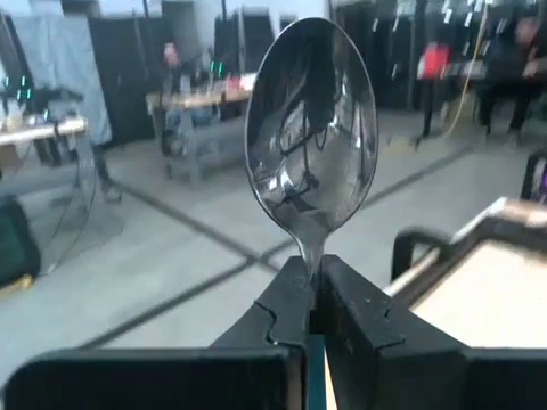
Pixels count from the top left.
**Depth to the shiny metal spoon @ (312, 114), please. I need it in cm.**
Estimated at 11 cm.

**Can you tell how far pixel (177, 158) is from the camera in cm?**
Around 379 cm.

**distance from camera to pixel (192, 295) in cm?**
204 cm from the camera.

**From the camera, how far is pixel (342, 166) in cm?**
Close to 11 cm.

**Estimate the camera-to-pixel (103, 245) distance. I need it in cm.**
I'd say 270 cm.

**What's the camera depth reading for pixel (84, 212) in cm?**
Estimated at 312 cm.

